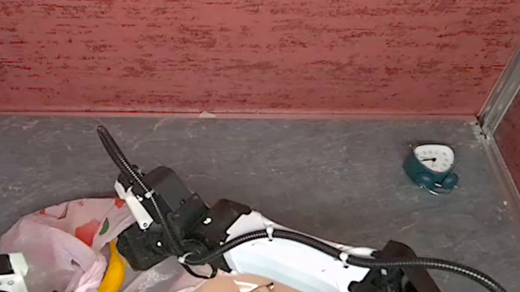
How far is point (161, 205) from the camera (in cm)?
72.6
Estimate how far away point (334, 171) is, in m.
1.152
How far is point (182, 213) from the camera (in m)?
0.734
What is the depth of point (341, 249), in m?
0.595
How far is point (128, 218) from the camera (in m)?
0.854
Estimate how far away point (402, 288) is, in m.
0.604
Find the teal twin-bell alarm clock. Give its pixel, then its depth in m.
(422, 160), 1.105 m
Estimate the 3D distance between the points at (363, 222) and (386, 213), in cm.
4.9
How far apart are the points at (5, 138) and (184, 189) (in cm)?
61.0
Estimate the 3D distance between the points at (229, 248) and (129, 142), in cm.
58.4
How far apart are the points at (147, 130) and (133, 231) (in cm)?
42.7
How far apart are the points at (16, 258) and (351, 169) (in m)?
0.710
